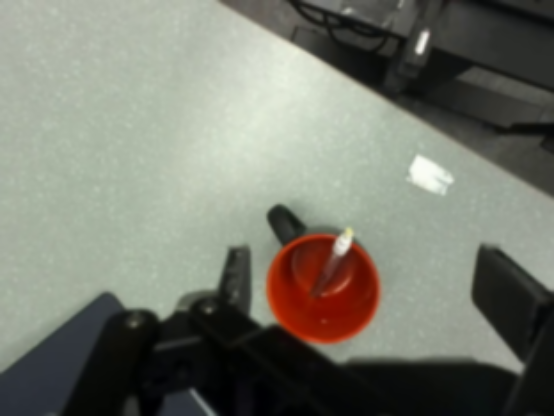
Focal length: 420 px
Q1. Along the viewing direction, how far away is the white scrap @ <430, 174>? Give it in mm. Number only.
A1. 388

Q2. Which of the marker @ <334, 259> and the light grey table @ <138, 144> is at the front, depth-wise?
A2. marker

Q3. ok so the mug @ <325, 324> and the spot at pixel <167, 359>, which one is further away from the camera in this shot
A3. mug @ <325, 324>

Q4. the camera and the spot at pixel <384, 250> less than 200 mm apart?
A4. No

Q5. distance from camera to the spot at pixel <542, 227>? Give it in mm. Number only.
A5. 381

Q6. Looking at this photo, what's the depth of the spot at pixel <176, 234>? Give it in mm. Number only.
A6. 438

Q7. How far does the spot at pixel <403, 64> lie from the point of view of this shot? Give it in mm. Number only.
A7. 351

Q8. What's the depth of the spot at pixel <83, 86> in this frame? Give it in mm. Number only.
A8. 430

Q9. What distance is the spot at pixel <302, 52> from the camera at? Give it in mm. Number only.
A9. 395

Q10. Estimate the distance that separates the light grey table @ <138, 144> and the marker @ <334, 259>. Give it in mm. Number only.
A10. 234

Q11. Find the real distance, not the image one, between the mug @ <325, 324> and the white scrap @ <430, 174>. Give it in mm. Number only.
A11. 166

